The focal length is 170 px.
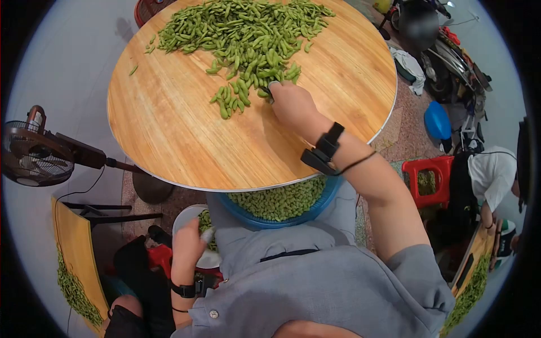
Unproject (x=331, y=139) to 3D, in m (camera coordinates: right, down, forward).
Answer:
(0.104, -0.037, 0.271)

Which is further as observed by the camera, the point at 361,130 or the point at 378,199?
the point at 361,130

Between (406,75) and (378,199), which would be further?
(406,75)

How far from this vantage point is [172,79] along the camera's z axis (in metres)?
0.40

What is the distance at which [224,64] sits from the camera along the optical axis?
1.340ft

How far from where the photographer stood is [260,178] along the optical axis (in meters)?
0.35

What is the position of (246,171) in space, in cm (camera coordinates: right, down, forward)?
(-4.3, 2.0, 35.3)

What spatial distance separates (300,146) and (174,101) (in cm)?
34.2

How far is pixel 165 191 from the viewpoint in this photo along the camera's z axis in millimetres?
1093

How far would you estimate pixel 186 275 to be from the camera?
266 mm

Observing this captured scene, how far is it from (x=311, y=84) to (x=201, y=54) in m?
0.34

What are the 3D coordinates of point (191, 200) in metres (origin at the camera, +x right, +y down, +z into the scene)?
(-0.517, 0.262, 1.066)

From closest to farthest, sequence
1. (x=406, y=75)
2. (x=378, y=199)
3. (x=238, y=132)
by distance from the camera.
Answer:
(x=378, y=199) → (x=238, y=132) → (x=406, y=75)

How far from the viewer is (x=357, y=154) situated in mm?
253

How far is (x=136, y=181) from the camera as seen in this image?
109.5 cm

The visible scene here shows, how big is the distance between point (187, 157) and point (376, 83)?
21.92 inches

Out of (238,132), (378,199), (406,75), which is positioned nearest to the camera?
(378,199)

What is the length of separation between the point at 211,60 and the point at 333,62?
1.156ft

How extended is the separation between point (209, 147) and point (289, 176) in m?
0.18

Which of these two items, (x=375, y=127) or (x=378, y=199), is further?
(x=375, y=127)

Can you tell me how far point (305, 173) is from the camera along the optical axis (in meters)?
0.35

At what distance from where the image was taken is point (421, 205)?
94.7 centimetres

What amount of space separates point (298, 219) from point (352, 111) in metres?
0.34
